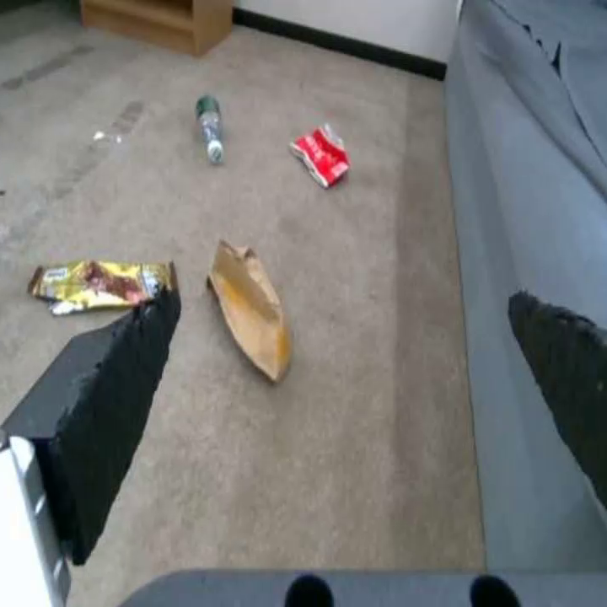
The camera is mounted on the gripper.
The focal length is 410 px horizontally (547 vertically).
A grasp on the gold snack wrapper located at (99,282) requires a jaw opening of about 65 millimetres.
